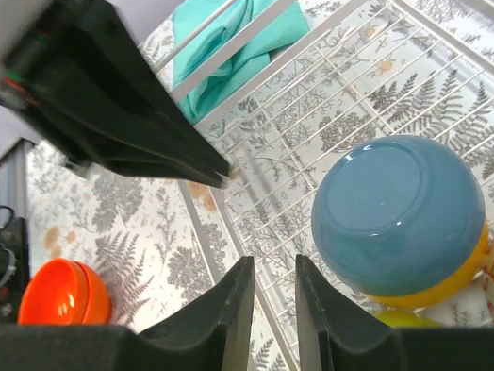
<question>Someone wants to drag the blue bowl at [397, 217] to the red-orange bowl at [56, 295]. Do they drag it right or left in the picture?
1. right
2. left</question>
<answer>2</answer>
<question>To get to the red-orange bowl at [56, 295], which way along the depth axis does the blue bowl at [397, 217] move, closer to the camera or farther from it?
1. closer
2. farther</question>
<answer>2</answer>
